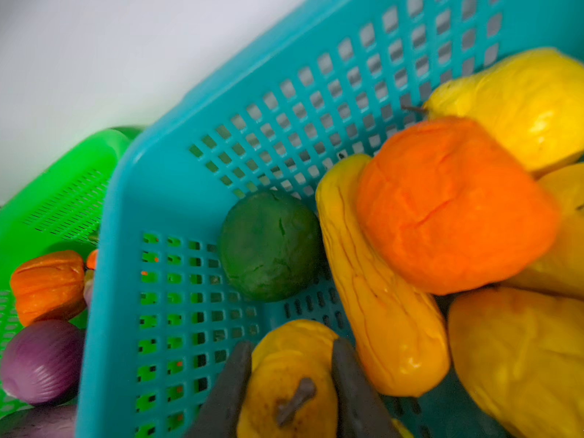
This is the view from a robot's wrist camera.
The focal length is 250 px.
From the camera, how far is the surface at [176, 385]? Along the camera's viewing axis, the surface at [176, 385] is 12.0 cm out.
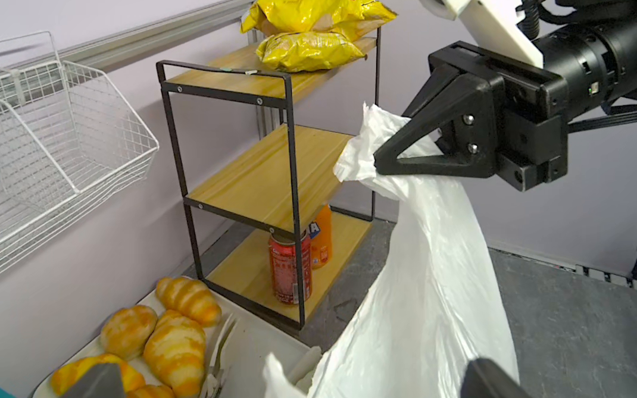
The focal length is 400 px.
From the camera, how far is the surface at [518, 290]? Along the camera's viewing axis, the surface at [518, 290] is 68.8 cm out.
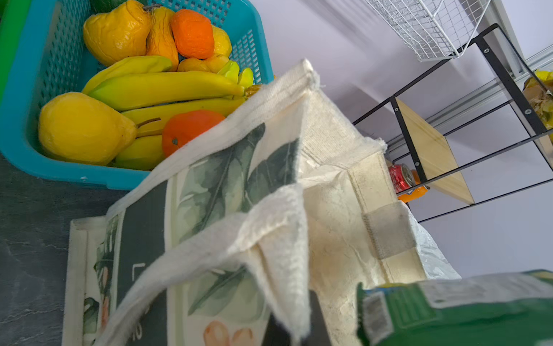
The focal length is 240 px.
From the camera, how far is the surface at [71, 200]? Along the camera's viewing axis, the surface at [71, 200] is 26.5 cm out.
